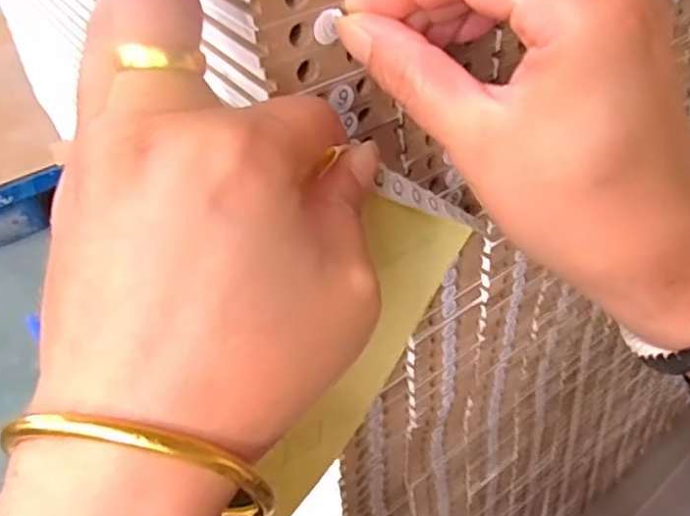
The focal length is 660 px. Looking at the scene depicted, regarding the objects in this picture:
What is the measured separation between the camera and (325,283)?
15.7 cm

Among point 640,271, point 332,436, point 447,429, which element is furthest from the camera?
point 447,429

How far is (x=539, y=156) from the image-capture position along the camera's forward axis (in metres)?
0.163

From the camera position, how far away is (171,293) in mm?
149

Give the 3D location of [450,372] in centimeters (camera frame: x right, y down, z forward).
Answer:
(5.9, 6.4, 37.4)

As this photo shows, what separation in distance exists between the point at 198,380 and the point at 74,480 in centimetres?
3.2

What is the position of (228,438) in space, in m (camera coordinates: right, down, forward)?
(-0.026, 0.040, 0.153)

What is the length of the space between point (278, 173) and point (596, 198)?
0.079 meters

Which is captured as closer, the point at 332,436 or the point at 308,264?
the point at 308,264

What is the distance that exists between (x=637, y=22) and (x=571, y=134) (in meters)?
0.030

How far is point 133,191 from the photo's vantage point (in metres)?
0.155

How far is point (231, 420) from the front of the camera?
0.152 metres

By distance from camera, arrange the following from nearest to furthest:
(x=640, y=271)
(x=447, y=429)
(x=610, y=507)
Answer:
(x=640, y=271), (x=447, y=429), (x=610, y=507)

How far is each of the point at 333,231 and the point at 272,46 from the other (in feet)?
0.199

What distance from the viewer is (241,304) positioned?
149 millimetres

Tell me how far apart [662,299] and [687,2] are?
226 mm

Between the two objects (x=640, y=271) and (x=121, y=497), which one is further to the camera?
(x=640, y=271)

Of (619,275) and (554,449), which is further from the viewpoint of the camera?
(554,449)

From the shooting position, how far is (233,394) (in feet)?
0.495

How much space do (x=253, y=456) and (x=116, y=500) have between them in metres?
0.030

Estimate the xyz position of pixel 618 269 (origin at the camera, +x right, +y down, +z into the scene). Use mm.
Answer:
(72, 3, 170)

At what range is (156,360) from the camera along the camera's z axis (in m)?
0.148

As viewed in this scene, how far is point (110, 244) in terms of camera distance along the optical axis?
155mm
